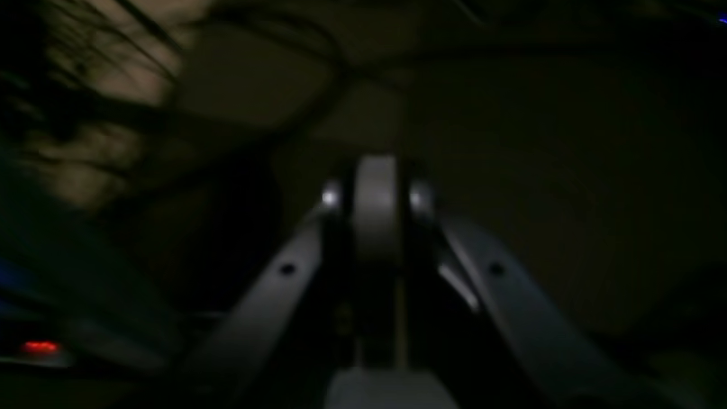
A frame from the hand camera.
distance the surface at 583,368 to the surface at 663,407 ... 1 cm.
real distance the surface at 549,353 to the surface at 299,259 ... 4 cm.
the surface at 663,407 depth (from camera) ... 5 cm.
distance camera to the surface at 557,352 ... 6 cm.
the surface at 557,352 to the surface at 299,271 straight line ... 4 cm.
